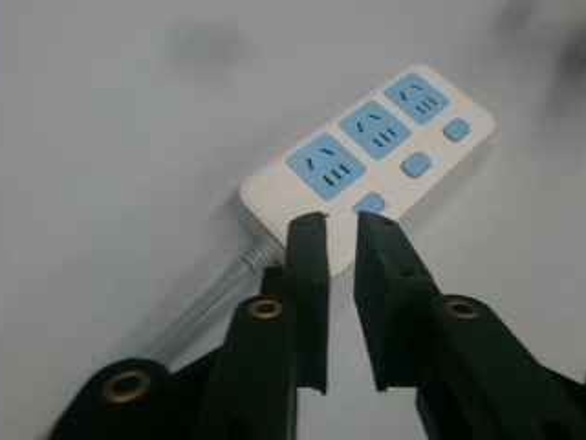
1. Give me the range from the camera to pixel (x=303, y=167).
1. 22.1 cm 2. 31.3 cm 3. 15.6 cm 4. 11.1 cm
1
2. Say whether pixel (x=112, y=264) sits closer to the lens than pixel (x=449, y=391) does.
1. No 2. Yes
1
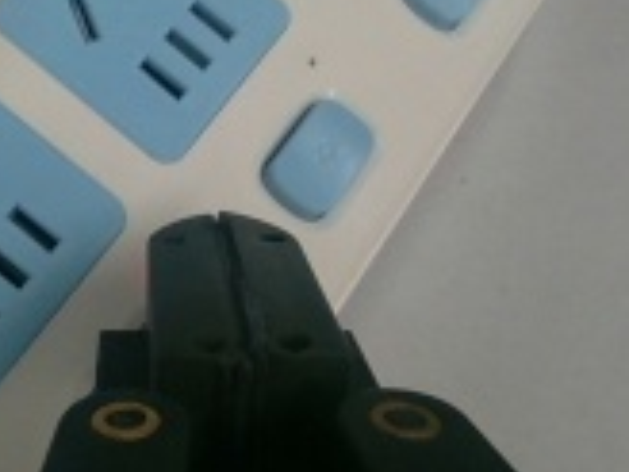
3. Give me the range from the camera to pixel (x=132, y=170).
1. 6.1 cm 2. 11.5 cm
2
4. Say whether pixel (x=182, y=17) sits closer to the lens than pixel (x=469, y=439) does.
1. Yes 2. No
2
